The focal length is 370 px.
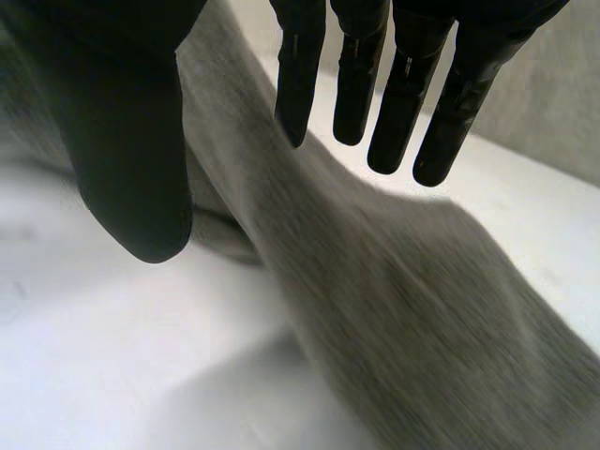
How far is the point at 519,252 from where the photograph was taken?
32.7cm

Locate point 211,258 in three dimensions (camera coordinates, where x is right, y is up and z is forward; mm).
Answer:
(-58, -25, 250)

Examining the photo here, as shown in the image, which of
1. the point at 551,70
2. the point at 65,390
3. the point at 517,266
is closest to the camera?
the point at 65,390

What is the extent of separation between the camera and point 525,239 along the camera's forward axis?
1.149 feet

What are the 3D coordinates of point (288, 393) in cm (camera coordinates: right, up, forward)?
(-0.4, -8.5, 18.2)

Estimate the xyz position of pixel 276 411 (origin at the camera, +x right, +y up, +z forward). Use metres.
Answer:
(-0.010, -0.089, 0.174)

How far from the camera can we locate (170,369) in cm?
18.3

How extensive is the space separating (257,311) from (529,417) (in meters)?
0.155

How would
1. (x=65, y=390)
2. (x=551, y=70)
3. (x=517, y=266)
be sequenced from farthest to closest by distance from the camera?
(x=551, y=70) > (x=517, y=266) > (x=65, y=390)

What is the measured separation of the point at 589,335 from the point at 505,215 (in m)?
0.162

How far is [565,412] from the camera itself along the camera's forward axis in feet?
0.642

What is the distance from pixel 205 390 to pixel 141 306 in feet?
0.224

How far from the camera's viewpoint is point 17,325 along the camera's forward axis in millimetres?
195

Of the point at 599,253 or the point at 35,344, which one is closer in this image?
the point at 35,344

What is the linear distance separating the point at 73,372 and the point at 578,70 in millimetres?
688

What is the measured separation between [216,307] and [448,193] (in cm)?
30.0

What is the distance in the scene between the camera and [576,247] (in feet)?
1.180

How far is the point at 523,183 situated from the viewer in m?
0.487

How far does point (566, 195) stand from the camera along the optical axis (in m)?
0.484

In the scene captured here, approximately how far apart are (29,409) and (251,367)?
0.100 metres

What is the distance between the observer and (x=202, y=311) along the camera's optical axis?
0.216 meters

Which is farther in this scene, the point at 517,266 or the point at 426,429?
the point at 517,266

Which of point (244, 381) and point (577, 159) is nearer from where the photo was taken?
point (244, 381)
